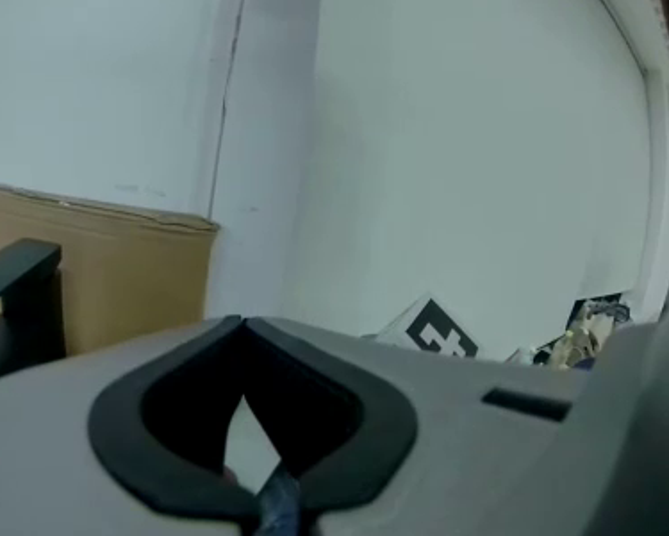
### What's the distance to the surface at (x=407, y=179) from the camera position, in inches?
24in

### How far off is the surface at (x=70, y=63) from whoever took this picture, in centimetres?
15cm

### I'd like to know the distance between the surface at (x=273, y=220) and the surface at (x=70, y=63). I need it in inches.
13in

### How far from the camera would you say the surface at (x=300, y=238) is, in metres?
0.55m

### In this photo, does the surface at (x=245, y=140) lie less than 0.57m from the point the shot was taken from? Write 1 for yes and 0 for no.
1

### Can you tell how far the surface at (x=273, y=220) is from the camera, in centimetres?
30cm

